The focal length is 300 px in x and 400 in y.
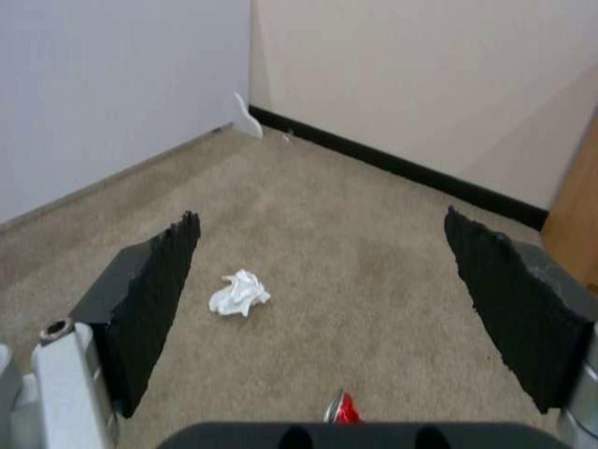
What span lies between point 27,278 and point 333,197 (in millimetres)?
735

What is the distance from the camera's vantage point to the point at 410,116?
1054 mm

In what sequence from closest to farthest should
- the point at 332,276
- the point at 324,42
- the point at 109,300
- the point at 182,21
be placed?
the point at 109,300, the point at 332,276, the point at 182,21, the point at 324,42

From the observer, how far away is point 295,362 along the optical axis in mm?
516

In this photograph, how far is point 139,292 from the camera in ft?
0.26

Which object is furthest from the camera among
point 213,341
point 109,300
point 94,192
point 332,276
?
point 94,192

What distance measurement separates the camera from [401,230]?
862 mm

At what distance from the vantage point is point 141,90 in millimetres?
842

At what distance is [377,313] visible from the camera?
0.62 metres

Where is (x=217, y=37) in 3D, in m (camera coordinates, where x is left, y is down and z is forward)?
(0.288, -0.491, 1.055)

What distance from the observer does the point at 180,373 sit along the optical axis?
1.551 ft

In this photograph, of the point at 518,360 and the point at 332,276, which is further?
the point at 332,276

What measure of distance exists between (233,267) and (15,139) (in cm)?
48.3

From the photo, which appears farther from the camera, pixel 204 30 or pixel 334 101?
pixel 334 101

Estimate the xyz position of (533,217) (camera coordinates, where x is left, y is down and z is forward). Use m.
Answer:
(-0.756, -0.018, 0.974)

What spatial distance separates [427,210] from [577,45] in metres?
0.49

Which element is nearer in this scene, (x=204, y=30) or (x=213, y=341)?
(x=213, y=341)

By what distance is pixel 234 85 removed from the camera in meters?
1.21

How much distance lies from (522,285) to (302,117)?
3.978ft

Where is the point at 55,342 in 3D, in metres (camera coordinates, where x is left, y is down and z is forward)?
(0.051, 0.019, 0.063)

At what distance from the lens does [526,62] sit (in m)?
0.86

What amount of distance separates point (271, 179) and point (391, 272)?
0.44 metres

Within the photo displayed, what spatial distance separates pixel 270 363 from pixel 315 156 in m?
0.75
